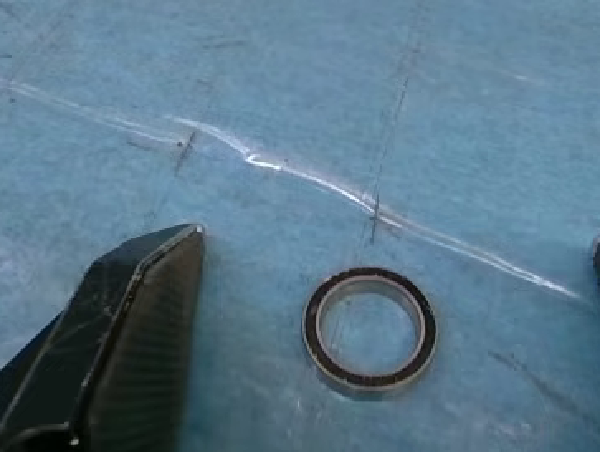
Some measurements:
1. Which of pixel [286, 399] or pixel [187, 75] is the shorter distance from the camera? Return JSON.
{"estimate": "pixel [286, 399]"}
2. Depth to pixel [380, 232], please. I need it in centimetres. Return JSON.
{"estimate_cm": 11.5}
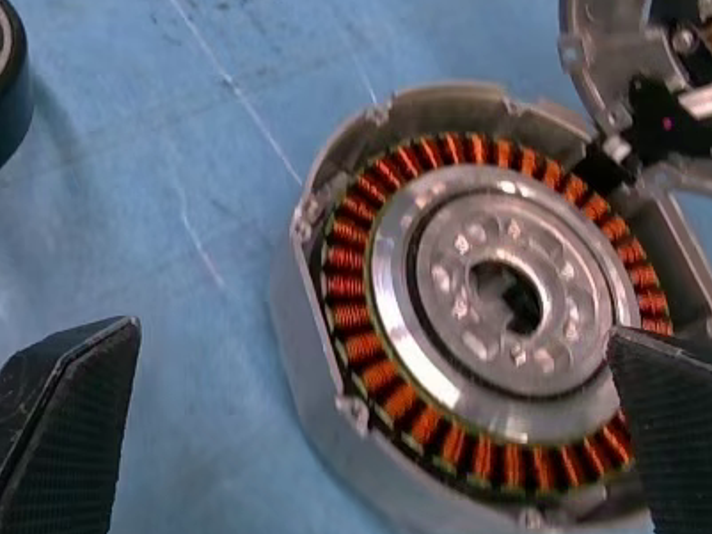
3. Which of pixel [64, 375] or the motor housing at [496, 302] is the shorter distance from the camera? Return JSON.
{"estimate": "pixel [64, 375]"}
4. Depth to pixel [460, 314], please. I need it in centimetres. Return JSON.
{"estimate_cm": 13.8}
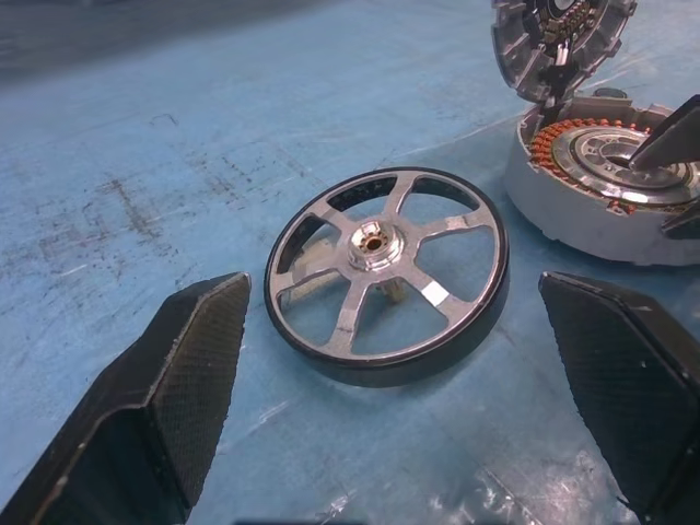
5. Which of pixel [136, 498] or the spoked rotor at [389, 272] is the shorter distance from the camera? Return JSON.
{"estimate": "pixel [136, 498]"}
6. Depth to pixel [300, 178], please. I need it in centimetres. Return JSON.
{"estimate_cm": 22.1}
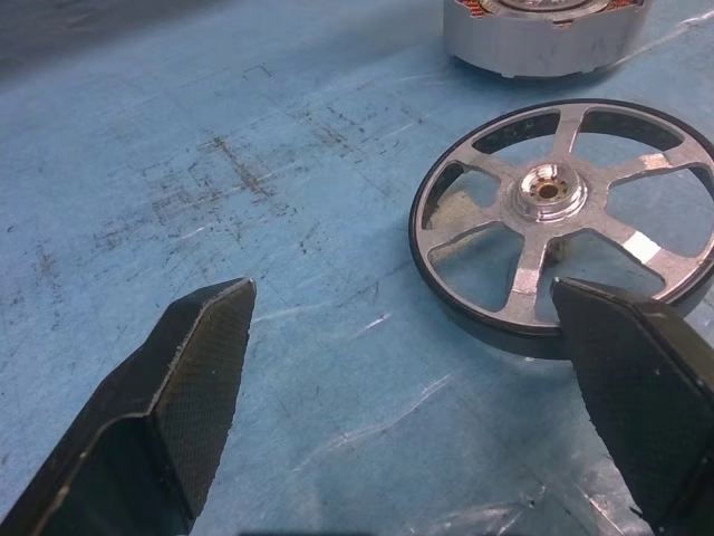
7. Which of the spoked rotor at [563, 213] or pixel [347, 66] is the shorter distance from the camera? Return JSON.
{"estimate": "spoked rotor at [563, 213]"}
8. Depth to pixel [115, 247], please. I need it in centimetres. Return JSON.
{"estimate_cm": 17.6}
